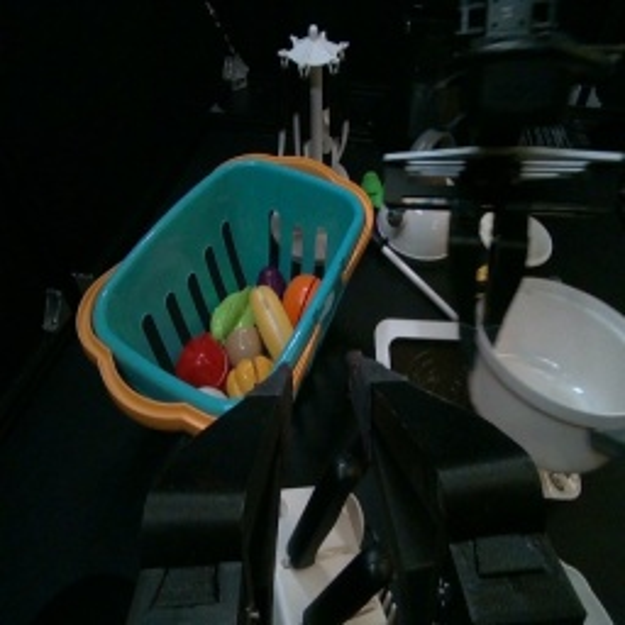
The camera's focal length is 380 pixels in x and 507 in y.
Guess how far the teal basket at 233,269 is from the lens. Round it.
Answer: Depth: 43 centimeters.
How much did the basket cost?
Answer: I can't tell its price from the photo.
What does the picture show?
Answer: A robot gripper's view of a dark surface with a basket of colourful toy food, white kitchen items and another dark mechanical gripper or arm.
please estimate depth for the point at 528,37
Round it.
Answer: Roughly 19 centimeters from the viewpoint.
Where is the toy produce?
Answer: Inside the teal basket
